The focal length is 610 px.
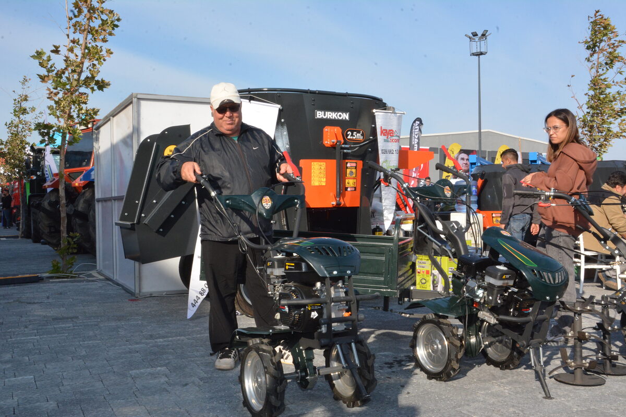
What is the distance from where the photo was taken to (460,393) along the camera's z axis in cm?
395

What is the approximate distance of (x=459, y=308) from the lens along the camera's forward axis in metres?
4.19

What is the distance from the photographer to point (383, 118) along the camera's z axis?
8672mm

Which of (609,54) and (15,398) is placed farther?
(609,54)

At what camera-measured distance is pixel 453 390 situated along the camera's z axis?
158 inches

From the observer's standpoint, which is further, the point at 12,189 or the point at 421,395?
the point at 12,189

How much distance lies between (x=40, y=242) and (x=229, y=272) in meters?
15.2

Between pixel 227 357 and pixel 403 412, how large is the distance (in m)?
1.43

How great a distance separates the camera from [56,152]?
13.3 meters

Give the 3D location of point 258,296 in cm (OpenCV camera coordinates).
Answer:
(-37, 59, 413)

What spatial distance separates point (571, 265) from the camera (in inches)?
175

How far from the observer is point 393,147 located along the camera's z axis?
8.83 metres

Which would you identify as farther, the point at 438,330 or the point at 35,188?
the point at 35,188

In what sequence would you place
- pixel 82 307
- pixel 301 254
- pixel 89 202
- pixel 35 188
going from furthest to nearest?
pixel 35 188 > pixel 89 202 > pixel 82 307 > pixel 301 254

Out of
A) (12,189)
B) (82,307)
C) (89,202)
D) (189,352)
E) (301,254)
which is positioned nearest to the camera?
(301,254)

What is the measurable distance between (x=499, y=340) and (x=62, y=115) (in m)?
7.97

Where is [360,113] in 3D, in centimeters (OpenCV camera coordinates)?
(66, -132, 854)

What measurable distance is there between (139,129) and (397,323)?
3.92m

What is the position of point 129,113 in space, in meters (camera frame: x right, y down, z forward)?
(-2.32, -1.20, 7.75)

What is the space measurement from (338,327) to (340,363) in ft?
0.87

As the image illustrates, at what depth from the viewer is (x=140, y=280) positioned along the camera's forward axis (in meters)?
7.68

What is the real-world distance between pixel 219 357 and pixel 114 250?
5015 millimetres

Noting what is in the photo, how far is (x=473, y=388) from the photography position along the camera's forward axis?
4078 mm
